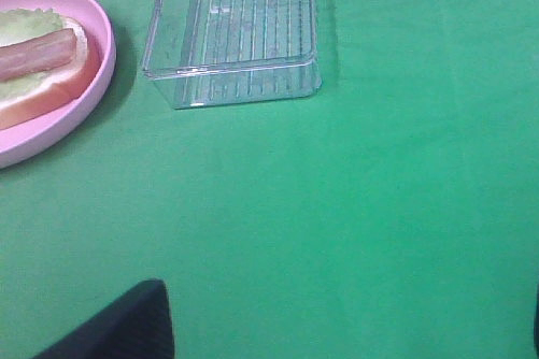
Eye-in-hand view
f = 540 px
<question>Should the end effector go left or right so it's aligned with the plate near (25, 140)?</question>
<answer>Looks like left.</answer>
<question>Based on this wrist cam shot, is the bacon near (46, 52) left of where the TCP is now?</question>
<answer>Yes.</answer>
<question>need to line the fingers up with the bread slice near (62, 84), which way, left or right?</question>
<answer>I'd say left.</answer>
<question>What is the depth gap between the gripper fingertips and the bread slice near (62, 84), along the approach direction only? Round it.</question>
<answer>About 13in.</answer>
